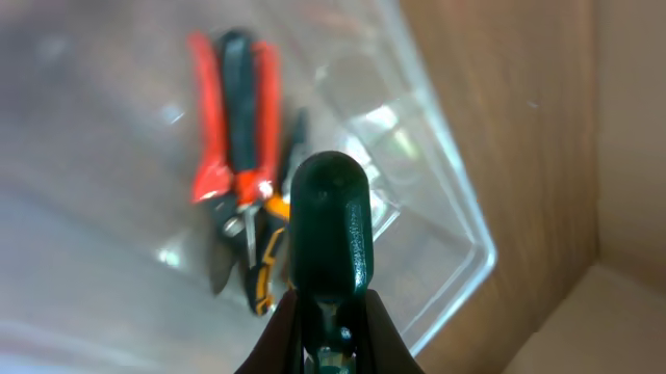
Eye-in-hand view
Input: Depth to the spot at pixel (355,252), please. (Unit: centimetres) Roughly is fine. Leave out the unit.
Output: 8
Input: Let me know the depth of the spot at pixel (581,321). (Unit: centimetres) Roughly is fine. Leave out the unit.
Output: 73
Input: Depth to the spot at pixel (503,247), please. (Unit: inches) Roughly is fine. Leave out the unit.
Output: 19
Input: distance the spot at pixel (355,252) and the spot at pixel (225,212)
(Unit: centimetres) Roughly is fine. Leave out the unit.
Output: 16
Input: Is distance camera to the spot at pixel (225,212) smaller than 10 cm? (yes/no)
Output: No
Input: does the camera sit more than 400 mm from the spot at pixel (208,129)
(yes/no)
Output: No
